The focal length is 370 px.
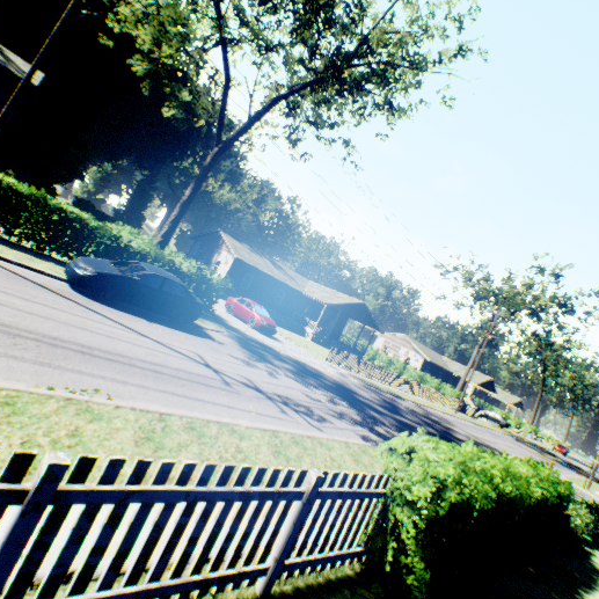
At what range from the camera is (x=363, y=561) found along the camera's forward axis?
4959 millimetres

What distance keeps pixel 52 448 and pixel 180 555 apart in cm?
221

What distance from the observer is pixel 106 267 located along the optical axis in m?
13.2

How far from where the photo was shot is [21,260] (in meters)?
12.7

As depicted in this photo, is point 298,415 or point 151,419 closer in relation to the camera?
point 151,419

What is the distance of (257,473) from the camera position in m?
3.60

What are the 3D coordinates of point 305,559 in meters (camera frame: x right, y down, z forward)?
(0.08, 2.89, 4.40)

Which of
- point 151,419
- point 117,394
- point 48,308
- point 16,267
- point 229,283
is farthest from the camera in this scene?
point 229,283

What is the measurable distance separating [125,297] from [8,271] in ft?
10.9

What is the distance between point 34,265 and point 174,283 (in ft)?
14.5

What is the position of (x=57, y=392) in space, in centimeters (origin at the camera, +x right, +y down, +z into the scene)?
(-352, 133, 575)

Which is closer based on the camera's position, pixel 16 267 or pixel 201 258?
pixel 16 267

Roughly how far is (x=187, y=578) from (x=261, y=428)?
486 centimetres

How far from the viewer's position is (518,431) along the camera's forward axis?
6106 cm

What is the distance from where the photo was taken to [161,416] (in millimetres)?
6575

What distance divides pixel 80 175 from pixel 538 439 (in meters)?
86.4

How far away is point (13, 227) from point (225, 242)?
26.7 m

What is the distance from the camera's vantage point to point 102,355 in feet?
27.2

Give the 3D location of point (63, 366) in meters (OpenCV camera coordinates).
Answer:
(-4.15, 1.16, 6.91)

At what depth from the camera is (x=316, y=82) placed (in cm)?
1945

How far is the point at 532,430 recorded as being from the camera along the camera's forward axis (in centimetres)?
6806

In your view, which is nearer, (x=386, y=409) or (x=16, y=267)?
(x=16, y=267)

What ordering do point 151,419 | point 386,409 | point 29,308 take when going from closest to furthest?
point 151,419 < point 29,308 < point 386,409
